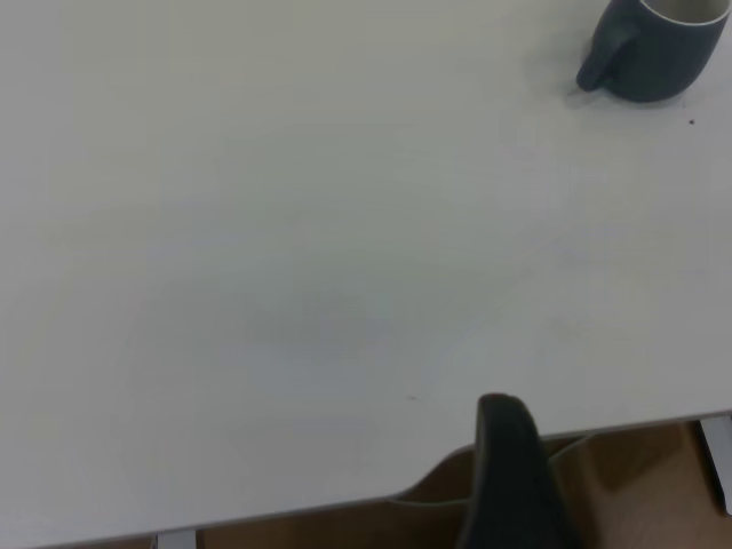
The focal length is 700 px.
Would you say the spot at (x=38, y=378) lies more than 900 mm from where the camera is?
No
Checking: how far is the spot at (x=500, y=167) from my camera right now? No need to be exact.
Approx. 578 mm
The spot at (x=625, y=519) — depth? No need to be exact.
Approx. 1279 mm
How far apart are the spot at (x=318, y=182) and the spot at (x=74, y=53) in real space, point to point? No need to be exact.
Approx. 242 mm
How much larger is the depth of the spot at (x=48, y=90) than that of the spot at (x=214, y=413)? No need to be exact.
Approx. 104 mm
